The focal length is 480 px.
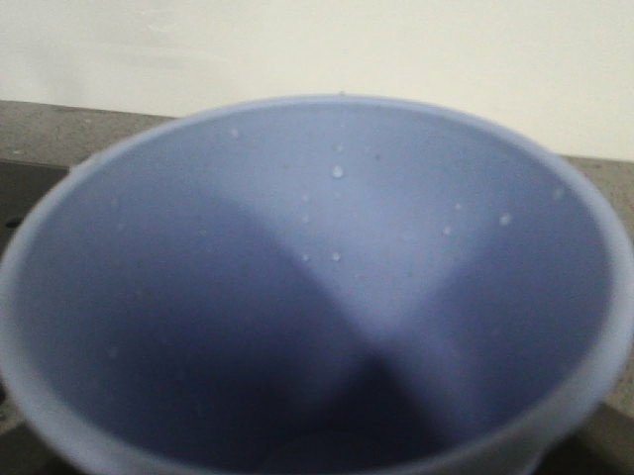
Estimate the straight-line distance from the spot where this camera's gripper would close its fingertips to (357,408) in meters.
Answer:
0.022

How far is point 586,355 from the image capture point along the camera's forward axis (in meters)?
0.066

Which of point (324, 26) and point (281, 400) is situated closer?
point (281, 400)

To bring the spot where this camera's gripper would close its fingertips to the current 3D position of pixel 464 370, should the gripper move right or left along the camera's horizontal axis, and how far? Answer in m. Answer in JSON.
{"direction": "right", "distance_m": 0.030}

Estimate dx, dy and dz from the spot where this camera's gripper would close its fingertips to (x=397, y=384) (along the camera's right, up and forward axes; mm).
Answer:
(18, -7, 3)

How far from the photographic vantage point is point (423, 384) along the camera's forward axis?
0.115 m

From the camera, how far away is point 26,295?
0.070 metres

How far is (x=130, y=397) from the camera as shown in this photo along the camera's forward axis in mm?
84

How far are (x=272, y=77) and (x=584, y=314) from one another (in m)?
0.353

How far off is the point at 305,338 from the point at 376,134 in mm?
54

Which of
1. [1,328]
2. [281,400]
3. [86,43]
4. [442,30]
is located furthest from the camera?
[86,43]

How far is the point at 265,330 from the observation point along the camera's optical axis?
11.8cm

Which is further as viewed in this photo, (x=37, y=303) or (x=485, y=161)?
(x=485, y=161)

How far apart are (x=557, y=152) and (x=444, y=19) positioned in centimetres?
14.2

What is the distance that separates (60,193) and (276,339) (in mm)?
60

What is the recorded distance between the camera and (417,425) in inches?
4.67

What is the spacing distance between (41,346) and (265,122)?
0.059 metres

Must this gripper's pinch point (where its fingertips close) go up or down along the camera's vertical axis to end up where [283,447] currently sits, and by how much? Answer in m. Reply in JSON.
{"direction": "down", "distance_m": 0.027}

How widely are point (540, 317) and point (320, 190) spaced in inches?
2.06

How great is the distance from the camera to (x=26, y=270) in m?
0.072

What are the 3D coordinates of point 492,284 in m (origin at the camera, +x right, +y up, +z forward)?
(0.034, -0.011, 0.097)

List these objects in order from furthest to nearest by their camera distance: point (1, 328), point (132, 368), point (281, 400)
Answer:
point (281, 400) > point (132, 368) > point (1, 328)

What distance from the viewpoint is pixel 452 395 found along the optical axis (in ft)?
0.360

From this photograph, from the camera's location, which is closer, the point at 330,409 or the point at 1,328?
the point at 1,328

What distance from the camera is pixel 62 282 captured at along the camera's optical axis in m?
0.078

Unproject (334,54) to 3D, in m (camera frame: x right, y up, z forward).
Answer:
(0.010, 0.132, 0.374)

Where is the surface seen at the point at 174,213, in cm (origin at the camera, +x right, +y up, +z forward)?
(-3.0, 0.3, 9.9)
